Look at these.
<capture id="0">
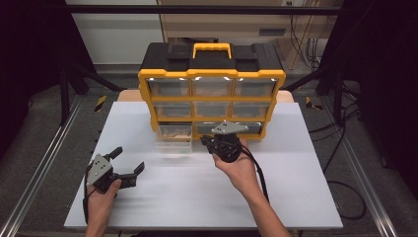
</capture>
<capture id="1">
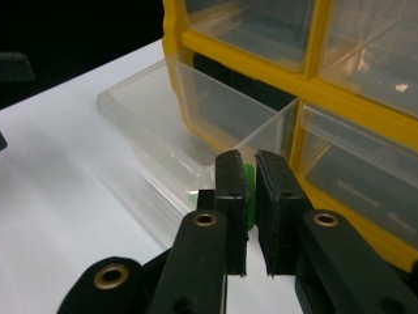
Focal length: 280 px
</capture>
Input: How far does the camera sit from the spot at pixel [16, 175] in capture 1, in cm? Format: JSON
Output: {"answer_cm": 31.3}
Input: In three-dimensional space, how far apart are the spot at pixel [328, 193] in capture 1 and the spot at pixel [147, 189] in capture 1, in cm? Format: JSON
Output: {"answer_cm": 16.8}
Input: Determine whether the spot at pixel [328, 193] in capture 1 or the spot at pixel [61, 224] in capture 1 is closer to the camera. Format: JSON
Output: {"answer": "spot at pixel [328, 193] in capture 1"}
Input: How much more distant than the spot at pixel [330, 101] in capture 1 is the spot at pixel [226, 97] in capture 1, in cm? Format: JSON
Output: {"answer_cm": 5.5}
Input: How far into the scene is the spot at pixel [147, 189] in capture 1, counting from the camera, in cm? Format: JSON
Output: {"answer_cm": 28.2}
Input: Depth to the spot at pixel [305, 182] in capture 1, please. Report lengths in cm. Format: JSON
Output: {"answer_cm": 23.7}
